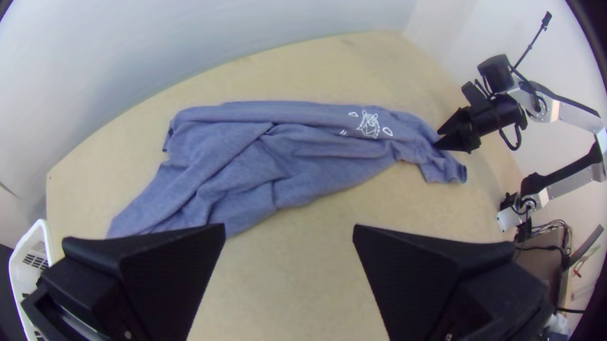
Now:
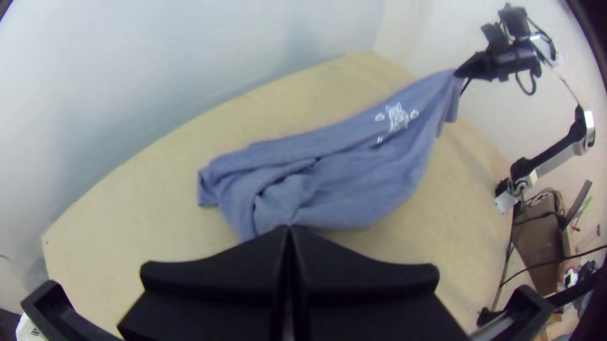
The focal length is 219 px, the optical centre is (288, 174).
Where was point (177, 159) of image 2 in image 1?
[168, 111]
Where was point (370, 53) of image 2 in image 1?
[394, 34]
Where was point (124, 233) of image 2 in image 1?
[110, 172]
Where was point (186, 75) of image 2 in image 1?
[193, 36]
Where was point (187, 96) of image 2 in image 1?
[194, 56]
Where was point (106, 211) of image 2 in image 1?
[101, 152]
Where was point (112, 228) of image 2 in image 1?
[102, 167]
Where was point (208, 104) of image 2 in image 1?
[215, 65]
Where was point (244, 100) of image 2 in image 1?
[244, 62]
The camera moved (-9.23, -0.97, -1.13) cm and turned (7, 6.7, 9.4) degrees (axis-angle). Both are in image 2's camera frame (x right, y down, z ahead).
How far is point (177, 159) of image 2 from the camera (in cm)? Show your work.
Same point in image 1: (168, 111)
Lens distortion: too large to triangulate
Depth ≈ 37.0 cm
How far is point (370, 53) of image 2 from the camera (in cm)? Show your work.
Same point in image 1: (394, 34)
Lens distortion: too large to triangulate
Depth ≈ 71.7 cm
